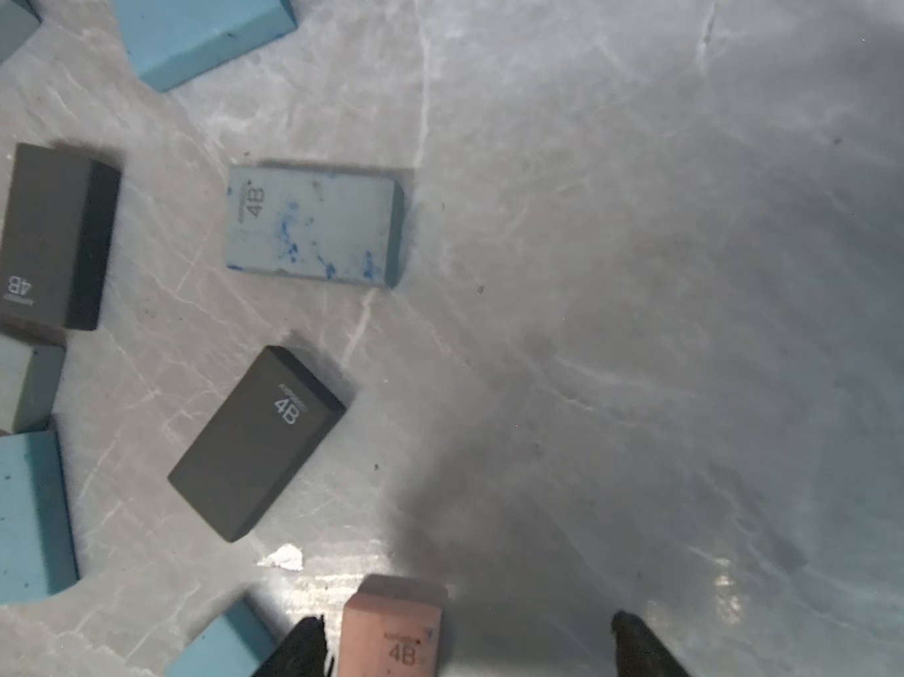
**If the photo were rotated 180 degrees, which side of the black eraser near (279,411) would the blue eraser near (9,470) be on, left or right?**
Right

**If the arm carries something sideways from the black eraser near (279,411) to the blue eraser near (9,470), which direction does it move across the picture, right or left?**
Left

